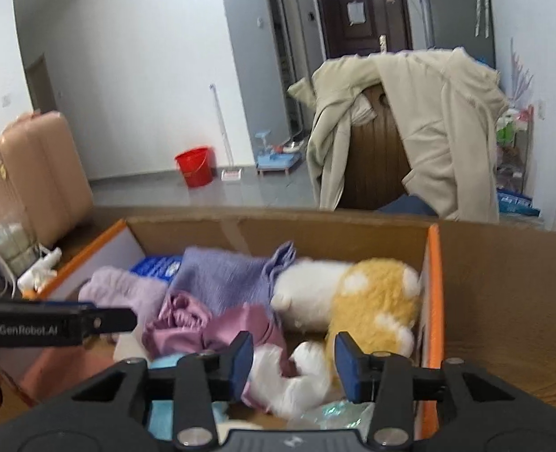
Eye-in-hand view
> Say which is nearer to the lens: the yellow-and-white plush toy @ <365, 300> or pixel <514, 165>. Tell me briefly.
It looks like the yellow-and-white plush toy @ <365, 300> is nearer.
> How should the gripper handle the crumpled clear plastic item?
It should pinch a raised fold gently and lift slowly so that the thin plastic does not tear or slip.
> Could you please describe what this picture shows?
A black two-jawed gripper is positioned before an open box of cloths and soft toys, with a draped chair and a red bucket in the room behind it.
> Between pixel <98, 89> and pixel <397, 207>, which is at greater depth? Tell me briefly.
pixel <98, 89>
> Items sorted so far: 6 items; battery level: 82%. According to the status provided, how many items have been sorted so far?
Six items have been sorted so far.
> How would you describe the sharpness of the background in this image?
Slightly soft, but still recognisable.
